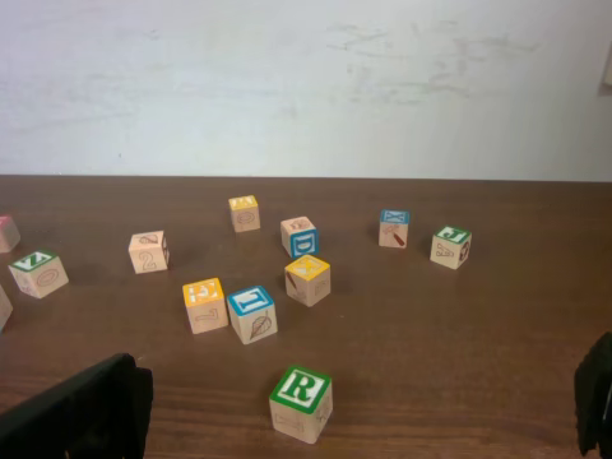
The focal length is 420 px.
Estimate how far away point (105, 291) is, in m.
0.392
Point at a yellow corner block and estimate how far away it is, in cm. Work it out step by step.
Pixel: (200, 292)
Edge pixels: (183, 297), (220, 287)
Apparent size = √((220 − 183)² + (297 − 287)²) = 38 px
Physical size ≈ 3.0 cm
Distance from the camera = focal length × physical size / apparent size = 420 × 3.0 / 38 = 33.2 cm
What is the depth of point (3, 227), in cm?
44.1
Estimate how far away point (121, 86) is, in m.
0.566
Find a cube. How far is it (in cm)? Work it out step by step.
Pixel: (251, 306)
Edge pixels: (244, 289), (261, 338)
Apparent size = √((261 − 244)² + (338 − 289)²) = 52 px
Physical size ≈ 4.1 cm
Distance from the camera = focal length × physical size / apparent size = 420 × 4.1 / 52 = 33.1 cm
